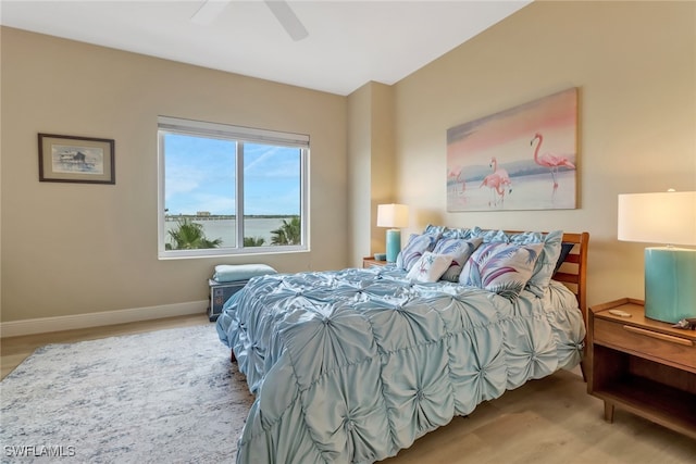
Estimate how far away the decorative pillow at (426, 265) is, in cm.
243.6
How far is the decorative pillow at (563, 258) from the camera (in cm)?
231.8
